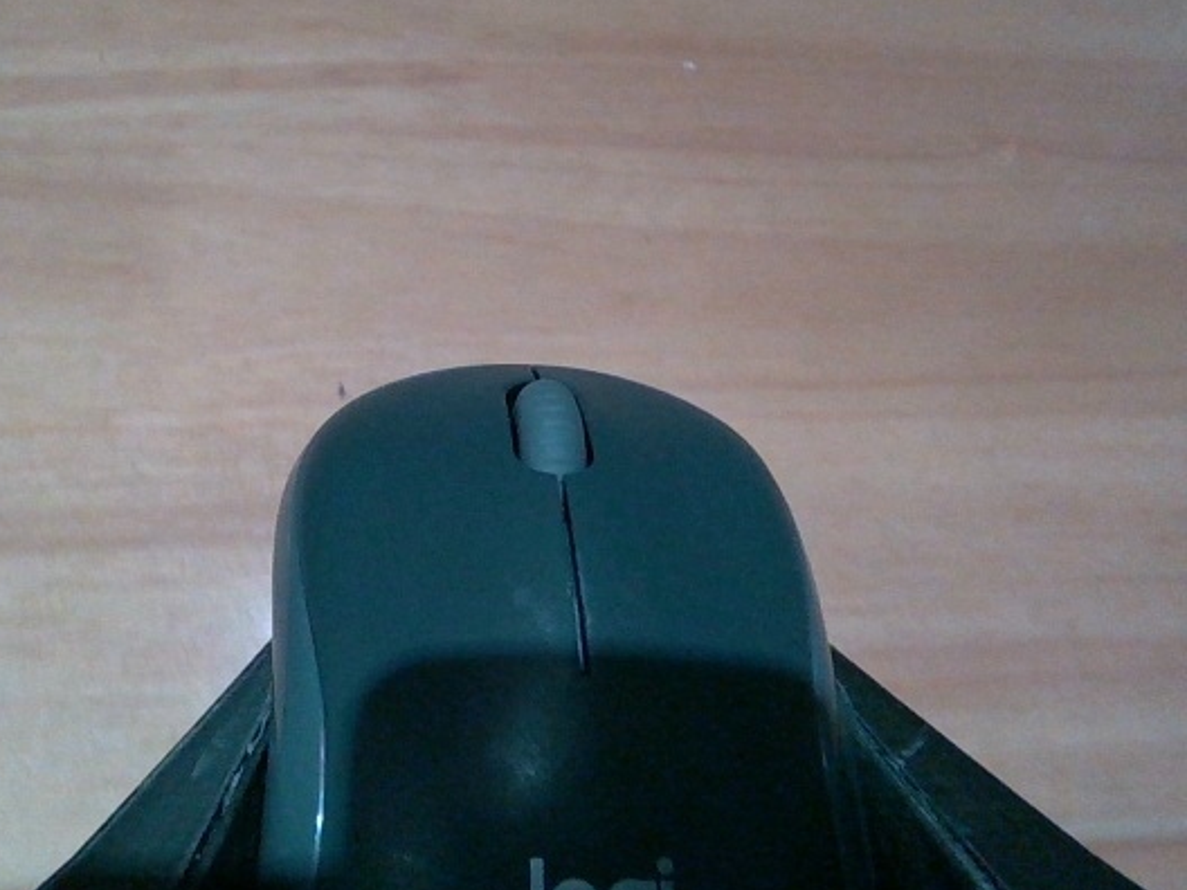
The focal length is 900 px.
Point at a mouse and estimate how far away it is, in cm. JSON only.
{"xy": [560, 758], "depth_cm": 7.1}
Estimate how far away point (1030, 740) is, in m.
0.127
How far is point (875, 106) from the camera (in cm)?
20.4
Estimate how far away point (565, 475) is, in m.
0.088
